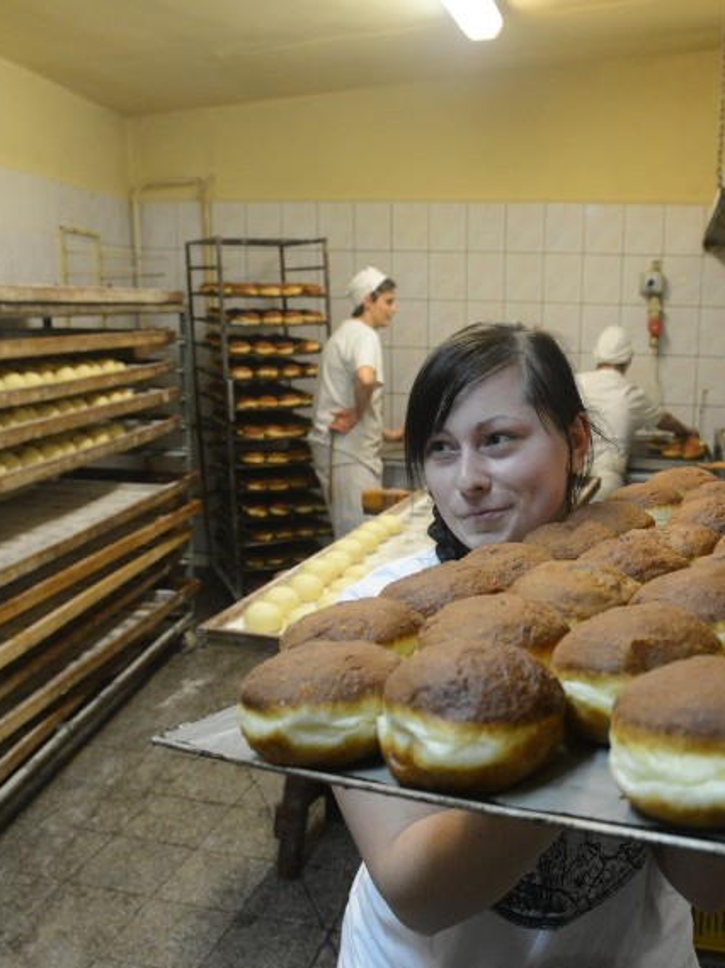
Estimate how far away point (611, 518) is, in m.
1.194
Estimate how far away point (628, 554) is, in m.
1.007
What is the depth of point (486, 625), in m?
0.806
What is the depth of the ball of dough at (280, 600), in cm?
230.2
